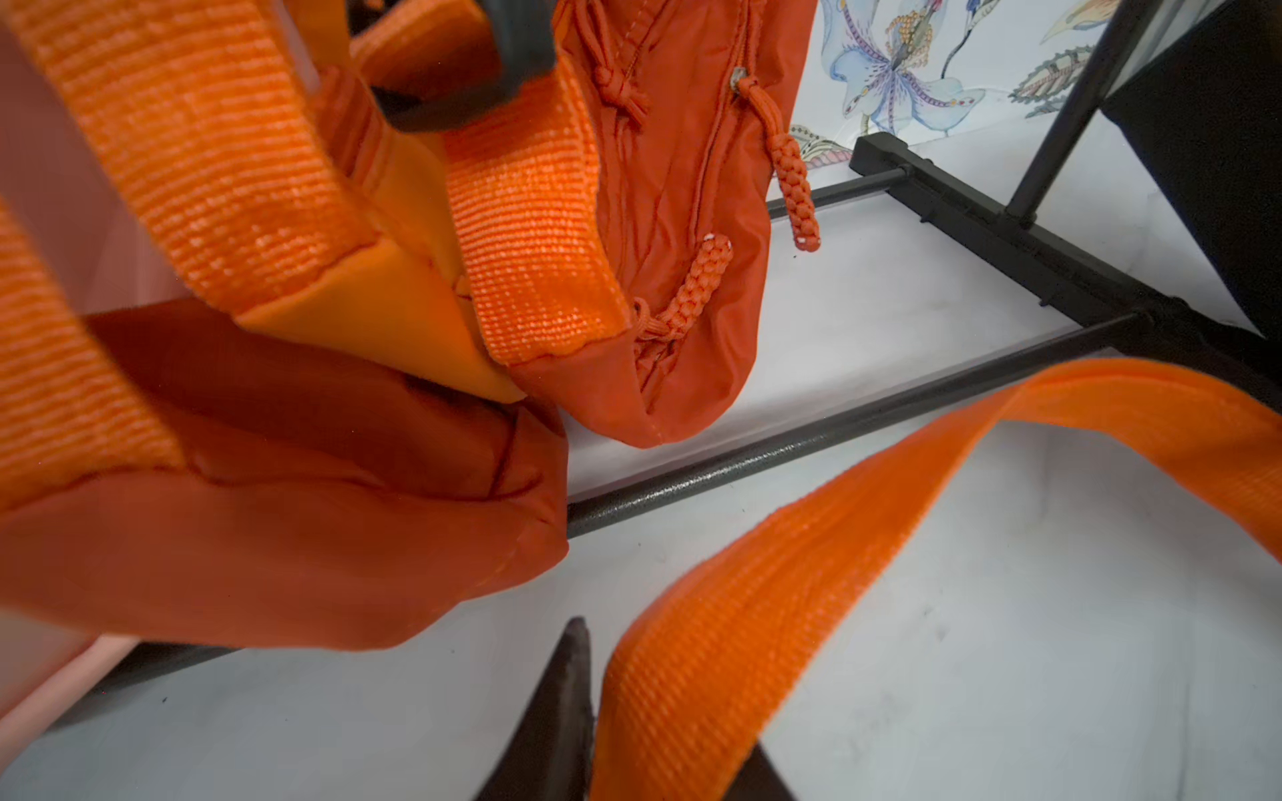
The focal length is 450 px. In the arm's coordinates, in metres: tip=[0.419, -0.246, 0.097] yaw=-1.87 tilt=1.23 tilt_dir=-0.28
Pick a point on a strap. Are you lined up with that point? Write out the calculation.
Strap: pixel (714, 655)
Where the gripper would land if lowered vertically: (648, 724)
Gap right in the image ≈ 0.014 m
Gap up in the image ≈ -0.008 m (as if seen from straight overhead; perspective puts the point's pixel above the landing spot)
Image right, in the arm's axes = (cos(yaw), sin(yaw)) = (cos(-1.87), sin(-1.87)) = (-0.295, -0.956)
Image up, in the arm's axes = (-sin(yaw), cos(yaw)) = (0.956, -0.295)
Move = gap right × image right + gap up × image up = 0.014 × (-0.295, -0.956) + (-0.008) × (0.956, -0.295) = (-0.012, -0.011) m
Goal = tip + move = (0.419, -0.246) + (-0.012, -0.011) = (0.407, -0.257) m
Distance to move = √((-0.012)² + (-0.011)²) = 0.016 m
Lined up (within 0.02 m)? 0.016 < 0.02, so yes
